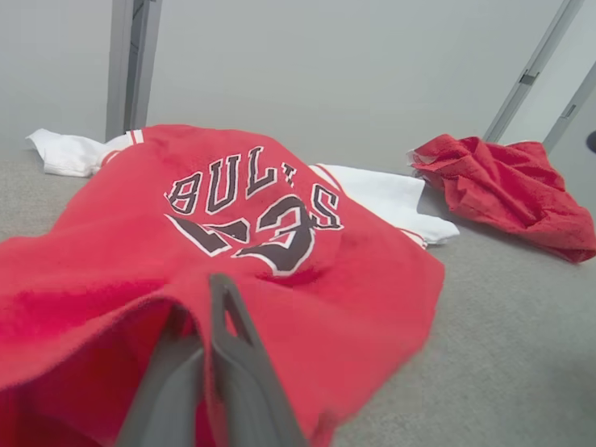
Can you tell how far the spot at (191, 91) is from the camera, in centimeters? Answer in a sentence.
The distance between the lens and the spot at (191, 91) is 62.2 cm.

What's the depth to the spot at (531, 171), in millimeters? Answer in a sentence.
Looking through the camera, the spot at (531, 171) is about 475 mm away.

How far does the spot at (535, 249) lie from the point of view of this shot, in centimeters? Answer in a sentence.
The spot at (535, 249) has a depth from the camera of 43.6 cm.

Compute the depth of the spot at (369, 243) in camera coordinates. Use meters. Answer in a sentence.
From where the picture was taken, the spot at (369, 243) is about 0.269 m away.

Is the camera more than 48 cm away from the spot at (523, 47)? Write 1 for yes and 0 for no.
1

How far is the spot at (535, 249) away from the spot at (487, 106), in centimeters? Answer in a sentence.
A string stretched from the spot at (535, 249) to the spot at (487, 106) would measure 74.4 cm.

